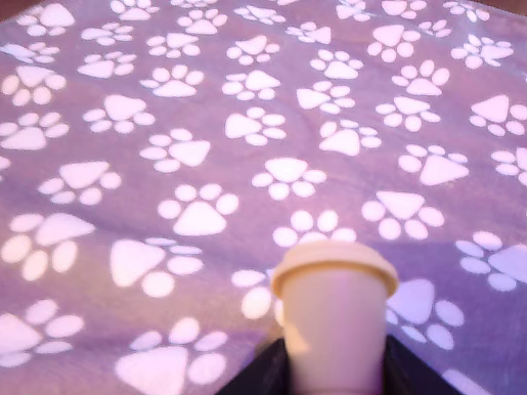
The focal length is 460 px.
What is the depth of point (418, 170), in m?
0.221
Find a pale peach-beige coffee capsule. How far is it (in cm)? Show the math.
Position in the image: (333, 328)
Opposite edges: (284, 328), (385, 332)
Span in the image = √((385 - 284)² + (332 - 328)²) = 101 px
Physical span ≈ 2.6 cm
Depth = focal length × physical span / span in the image = 460 × 2.6 / 101 = 11.8 cm
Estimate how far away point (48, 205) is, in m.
0.195
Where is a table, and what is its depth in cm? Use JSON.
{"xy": [190, 154], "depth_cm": 22.4}
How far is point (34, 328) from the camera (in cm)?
15.7
